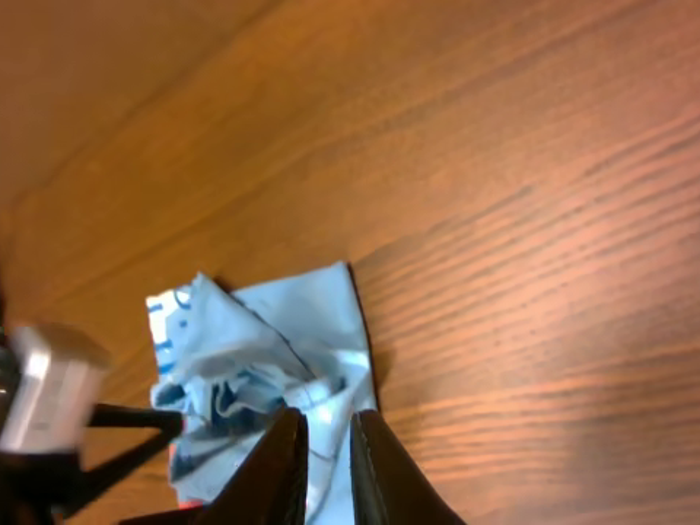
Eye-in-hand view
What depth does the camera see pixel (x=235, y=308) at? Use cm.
39.1cm

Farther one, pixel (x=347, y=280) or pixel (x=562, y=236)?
pixel (x=347, y=280)

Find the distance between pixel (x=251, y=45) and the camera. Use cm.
44.1cm

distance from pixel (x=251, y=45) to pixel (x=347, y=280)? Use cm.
25.1cm

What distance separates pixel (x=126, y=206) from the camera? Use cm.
50.2cm

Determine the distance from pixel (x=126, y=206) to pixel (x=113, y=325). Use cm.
13.0cm

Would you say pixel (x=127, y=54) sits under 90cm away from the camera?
yep

